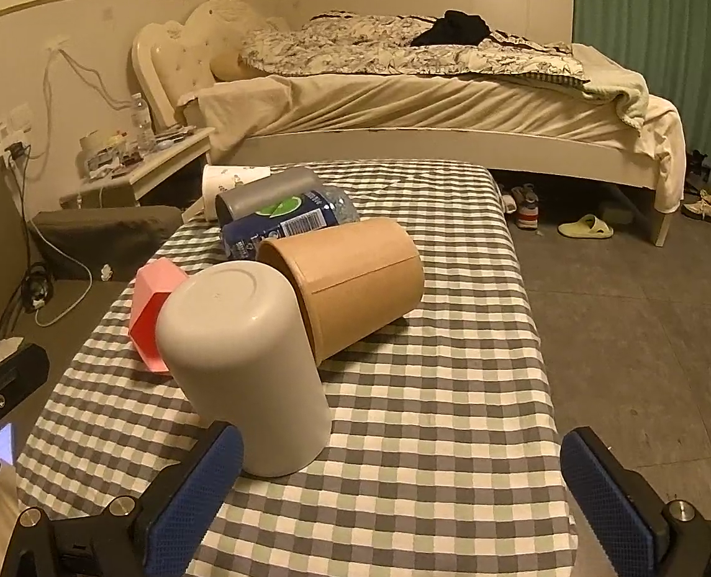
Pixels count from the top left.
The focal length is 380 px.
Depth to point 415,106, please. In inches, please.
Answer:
Maybe 46.6 in.
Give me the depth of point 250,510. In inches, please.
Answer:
I'd say 7.0 in.
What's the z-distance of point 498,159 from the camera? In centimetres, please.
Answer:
Somewhere near 120.6 cm.
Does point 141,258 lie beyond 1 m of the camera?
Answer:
no
